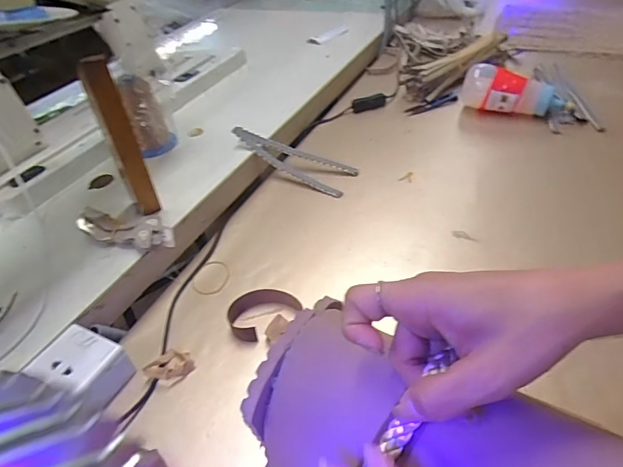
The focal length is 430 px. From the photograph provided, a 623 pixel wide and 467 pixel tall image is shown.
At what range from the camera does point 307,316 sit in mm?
294

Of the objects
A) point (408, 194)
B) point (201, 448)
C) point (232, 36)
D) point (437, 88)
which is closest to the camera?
point (201, 448)

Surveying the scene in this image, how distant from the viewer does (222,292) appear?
0.467 m

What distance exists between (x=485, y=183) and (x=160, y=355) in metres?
0.437

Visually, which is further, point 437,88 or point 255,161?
point 437,88

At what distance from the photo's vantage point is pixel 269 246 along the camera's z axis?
50.8 cm

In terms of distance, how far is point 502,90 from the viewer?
639mm

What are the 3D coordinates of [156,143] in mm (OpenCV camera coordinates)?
(-226, -131, 622)

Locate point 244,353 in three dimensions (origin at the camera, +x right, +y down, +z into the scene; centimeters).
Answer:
(-6.4, 11.5, 40.8)

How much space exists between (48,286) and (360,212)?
1.204 ft

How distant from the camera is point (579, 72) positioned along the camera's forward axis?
758 mm

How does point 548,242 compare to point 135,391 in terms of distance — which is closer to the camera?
point 135,391

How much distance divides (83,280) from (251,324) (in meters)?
0.190

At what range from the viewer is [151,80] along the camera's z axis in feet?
2.571

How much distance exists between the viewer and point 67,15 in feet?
1.421

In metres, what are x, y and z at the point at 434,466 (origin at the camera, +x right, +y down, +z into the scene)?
(0.064, 0.121, 0.221)

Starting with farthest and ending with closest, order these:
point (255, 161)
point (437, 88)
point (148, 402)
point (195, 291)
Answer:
1. point (437, 88)
2. point (255, 161)
3. point (195, 291)
4. point (148, 402)

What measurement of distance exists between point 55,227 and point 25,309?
12.6cm

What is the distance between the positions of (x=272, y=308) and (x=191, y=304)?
0.299ft

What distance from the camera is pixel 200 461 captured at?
1.091ft

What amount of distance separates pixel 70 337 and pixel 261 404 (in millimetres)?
231

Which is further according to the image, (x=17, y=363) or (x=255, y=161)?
(x=255, y=161)

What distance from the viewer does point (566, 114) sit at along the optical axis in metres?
0.631
